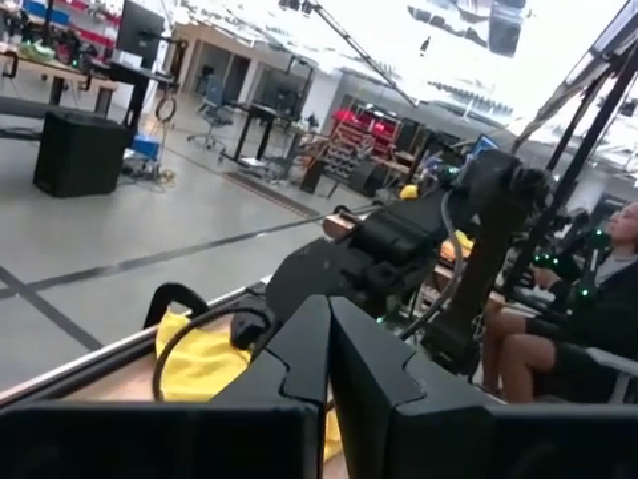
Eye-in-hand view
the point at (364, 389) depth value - 7.1 centimetres.
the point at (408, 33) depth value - 487.1 centimetres.
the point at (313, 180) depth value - 557.0 centimetres.
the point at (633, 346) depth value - 168.5 centimetres.
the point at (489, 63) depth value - 470.2 centimetres.
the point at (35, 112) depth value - 317.6 centimetres.
